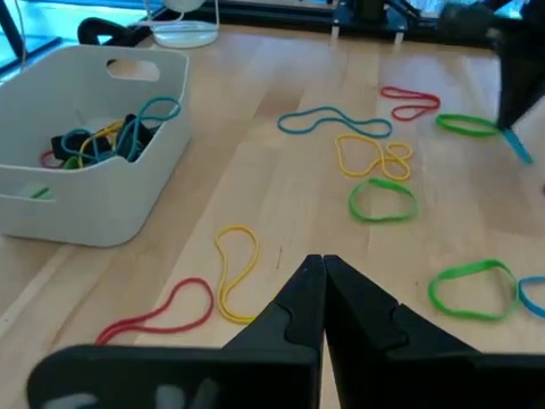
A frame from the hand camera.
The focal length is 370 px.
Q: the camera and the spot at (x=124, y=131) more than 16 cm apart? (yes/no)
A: yes
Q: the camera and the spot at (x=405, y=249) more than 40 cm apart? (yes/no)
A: no
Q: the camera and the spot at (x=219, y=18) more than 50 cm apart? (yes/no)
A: yes
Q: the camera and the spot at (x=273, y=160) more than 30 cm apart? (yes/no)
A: yes
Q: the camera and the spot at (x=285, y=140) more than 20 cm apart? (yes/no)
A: yes
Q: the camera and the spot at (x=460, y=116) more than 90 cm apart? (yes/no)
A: no
